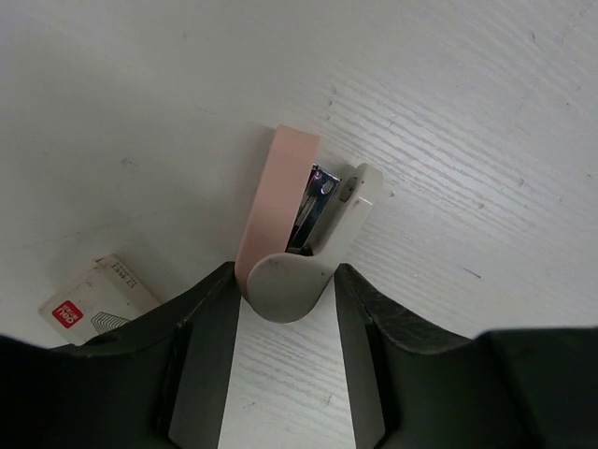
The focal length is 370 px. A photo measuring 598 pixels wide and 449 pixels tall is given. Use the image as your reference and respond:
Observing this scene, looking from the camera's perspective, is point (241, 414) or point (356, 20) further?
point (241, 414)

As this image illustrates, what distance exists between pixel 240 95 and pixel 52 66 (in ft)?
0.226

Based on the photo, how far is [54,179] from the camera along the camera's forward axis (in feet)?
0.460

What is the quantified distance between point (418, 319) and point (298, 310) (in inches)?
2.08

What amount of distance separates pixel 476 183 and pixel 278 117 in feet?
0.287

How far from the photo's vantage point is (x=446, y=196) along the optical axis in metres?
0.155

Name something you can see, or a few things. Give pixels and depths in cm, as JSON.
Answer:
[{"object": "small stapler", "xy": [299, 235], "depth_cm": 13.8}]

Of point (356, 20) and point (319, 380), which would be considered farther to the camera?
point (319, 380)

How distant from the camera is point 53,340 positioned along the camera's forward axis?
0.152 m

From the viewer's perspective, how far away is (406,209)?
154 millimetres

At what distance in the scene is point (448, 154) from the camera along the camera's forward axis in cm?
15.1

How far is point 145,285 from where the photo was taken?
0.151m

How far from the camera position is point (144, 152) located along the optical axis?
0.463 ft

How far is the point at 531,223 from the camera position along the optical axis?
16.0 cm

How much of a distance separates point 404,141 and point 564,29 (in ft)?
0.256

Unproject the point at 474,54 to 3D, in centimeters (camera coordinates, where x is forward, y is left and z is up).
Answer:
(14.5, -6.9, 7.0)

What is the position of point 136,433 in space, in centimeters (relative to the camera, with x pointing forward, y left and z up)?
(6.4, 2.9, -3.6)

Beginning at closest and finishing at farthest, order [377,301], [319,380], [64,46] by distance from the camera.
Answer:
[377,301]
[64,46]
[319,380]
